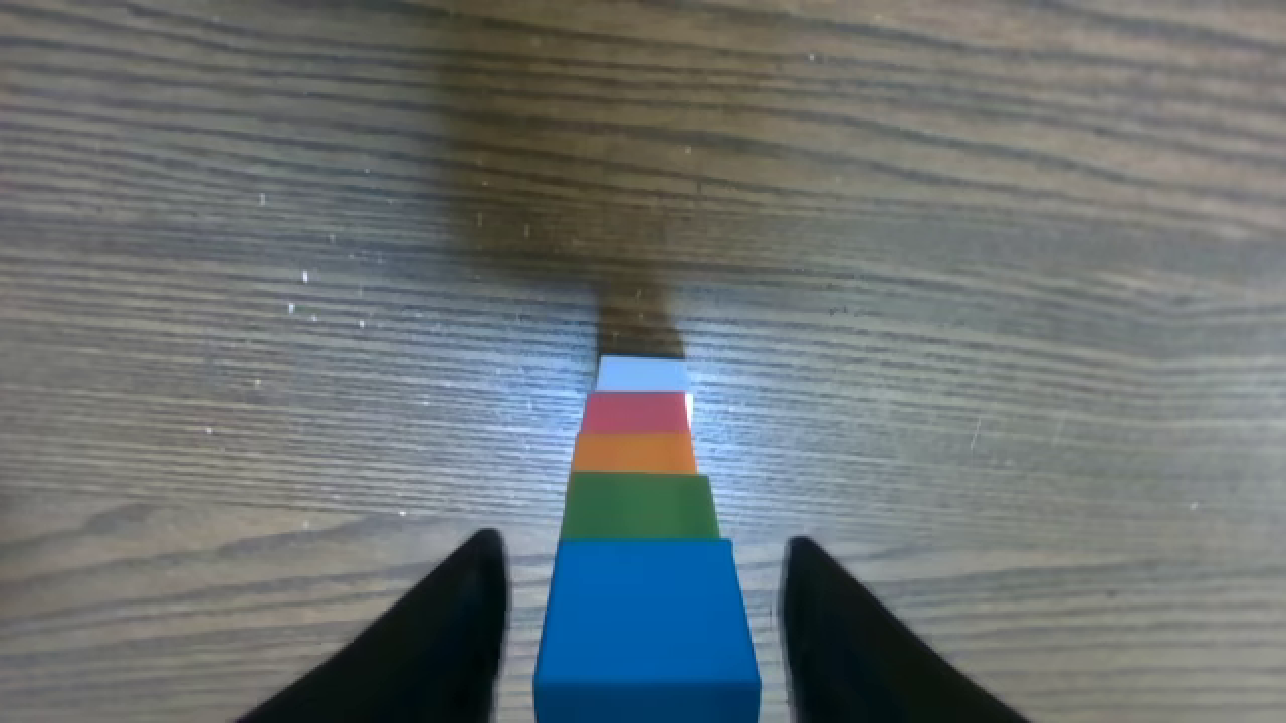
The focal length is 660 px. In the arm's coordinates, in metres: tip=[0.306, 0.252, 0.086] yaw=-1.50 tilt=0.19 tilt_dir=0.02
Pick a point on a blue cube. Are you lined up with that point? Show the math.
Blue cube: at (644, 627)
Where the gripper would land: (642, 419)
Error right in the picture: about 0.001 m
Error up in the picture: about 0.008 m, after correcting for the viewing angle (in raw pixels, the point is below the landing spot)
Picture right, in the arm's axes = (cos(yaw), sin(yaw)) = (cos(-1.50), sin(-1.50)) = (0.071, -0.997)
Picture up, in the arm's axes = (-sin(yaw), cos(yaw)) = (0.997, 0.071)
Move = error right * picture right + error up * picture up = 0.001 * (0.071, -0.997) + 0.008 * (0.997, 0.071) = (0.008, 0.000) m
Goal = tip + move = (0.306, 0.252) + (0.008, 0.000) = (0.314, 0.252) m
Length of the move = sqrt(0.008^2 + 0.000^2) = 0.008 m
Lined up (within 0.02 m)? 0.008 < 0.02, so yes
